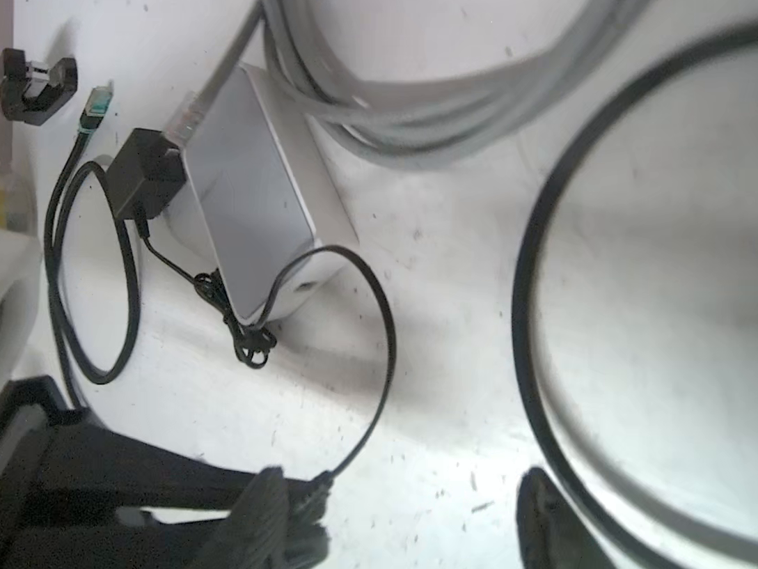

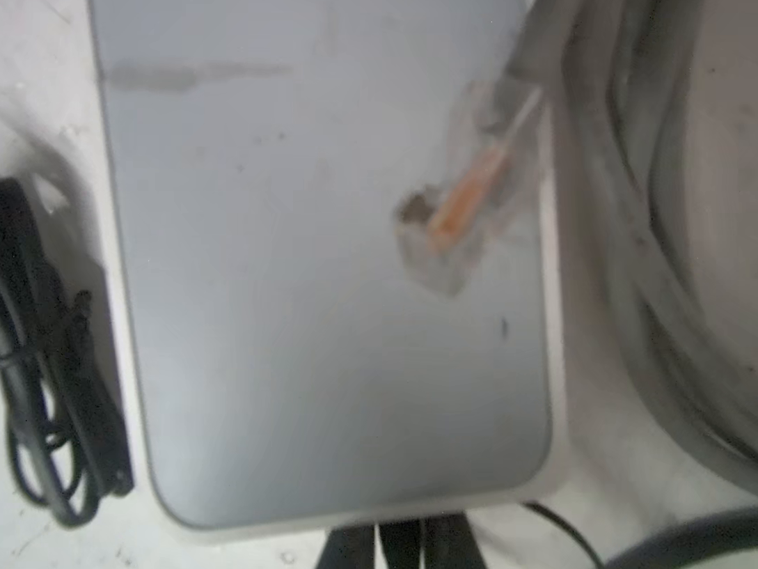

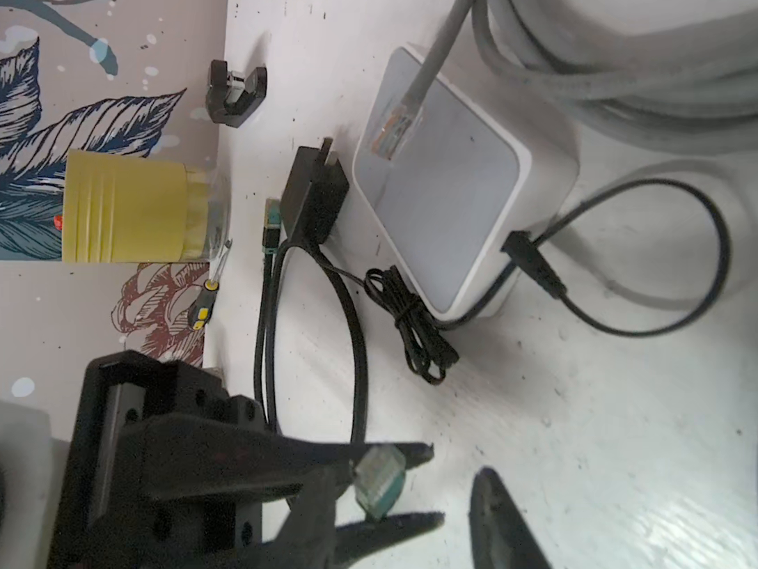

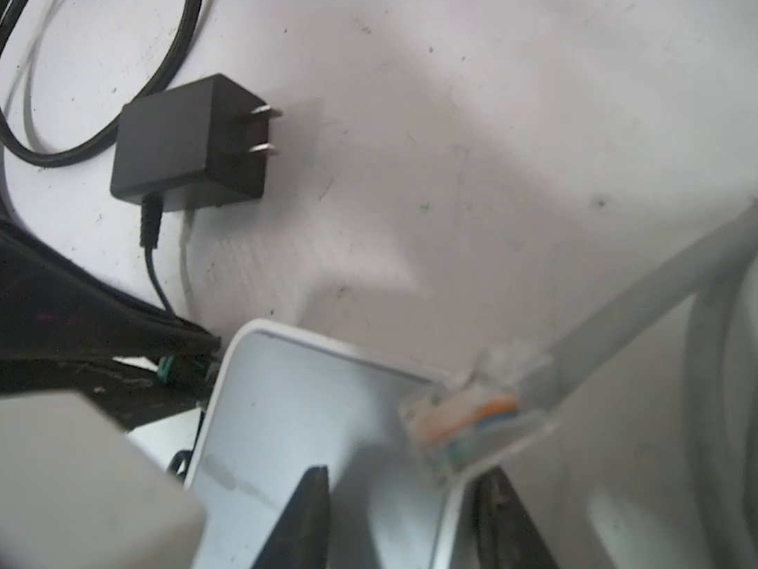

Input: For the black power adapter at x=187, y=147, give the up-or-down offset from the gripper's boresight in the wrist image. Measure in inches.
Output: up 1.5 in
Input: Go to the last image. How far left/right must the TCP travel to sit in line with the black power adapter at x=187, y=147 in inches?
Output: left 2.7 in
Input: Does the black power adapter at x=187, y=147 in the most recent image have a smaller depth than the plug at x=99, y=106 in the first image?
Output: yep
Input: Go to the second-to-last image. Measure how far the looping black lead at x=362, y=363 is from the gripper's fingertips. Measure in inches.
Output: 6.6 in
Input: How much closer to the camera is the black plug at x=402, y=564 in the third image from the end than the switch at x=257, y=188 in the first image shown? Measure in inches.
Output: 5.1 in
